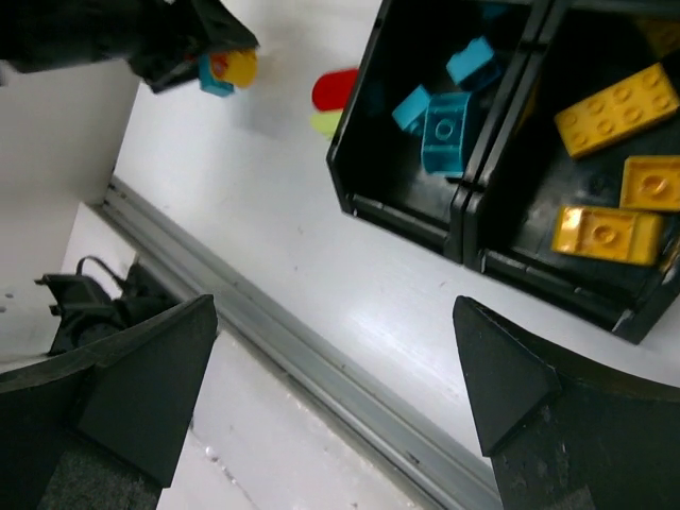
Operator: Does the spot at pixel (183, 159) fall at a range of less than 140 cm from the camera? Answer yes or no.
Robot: Yes
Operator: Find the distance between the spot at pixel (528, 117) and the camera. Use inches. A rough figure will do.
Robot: 10 in
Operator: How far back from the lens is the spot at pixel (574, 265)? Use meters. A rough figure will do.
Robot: 0.29 m
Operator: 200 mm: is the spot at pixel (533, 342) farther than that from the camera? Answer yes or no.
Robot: No
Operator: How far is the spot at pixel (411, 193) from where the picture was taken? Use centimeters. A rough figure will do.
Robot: 37 cm
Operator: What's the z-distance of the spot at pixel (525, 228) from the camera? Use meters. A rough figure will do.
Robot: 0.31 m
